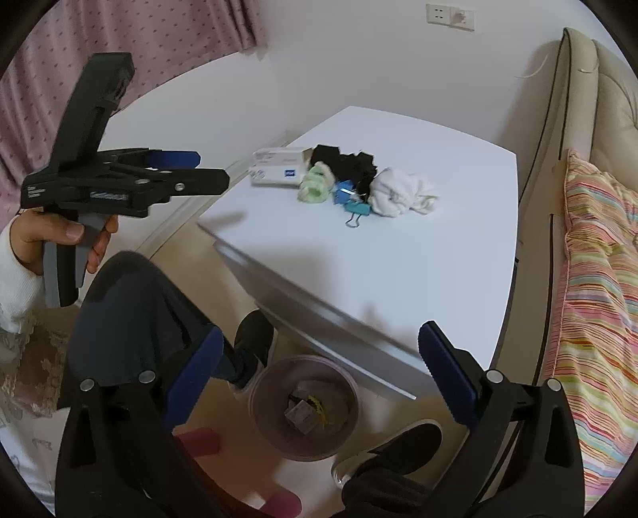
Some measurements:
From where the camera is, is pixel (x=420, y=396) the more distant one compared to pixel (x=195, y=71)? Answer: No
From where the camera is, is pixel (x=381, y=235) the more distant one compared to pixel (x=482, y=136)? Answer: No
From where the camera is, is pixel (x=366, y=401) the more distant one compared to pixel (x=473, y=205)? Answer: Yes
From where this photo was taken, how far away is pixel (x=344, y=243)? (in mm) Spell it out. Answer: Two hundred thirty-one millimetres
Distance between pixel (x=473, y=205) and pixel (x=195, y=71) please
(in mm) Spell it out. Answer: One thousand one hundred fifty-four millimetres
